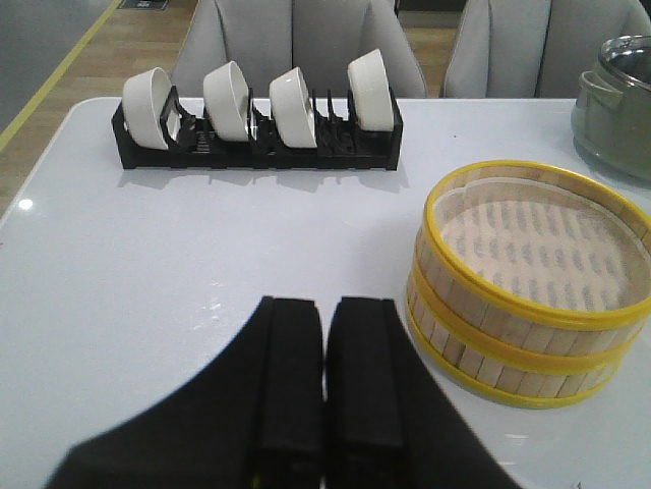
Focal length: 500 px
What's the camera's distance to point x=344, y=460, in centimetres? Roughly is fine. Approx. 7 centimetres.
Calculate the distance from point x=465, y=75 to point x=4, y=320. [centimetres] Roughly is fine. Approx. 86 centimetres.
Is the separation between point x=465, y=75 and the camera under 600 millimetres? Nope.
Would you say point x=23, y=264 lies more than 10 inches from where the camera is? Yep.
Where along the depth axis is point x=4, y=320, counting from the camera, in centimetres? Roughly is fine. Approx. 52 centimetres.
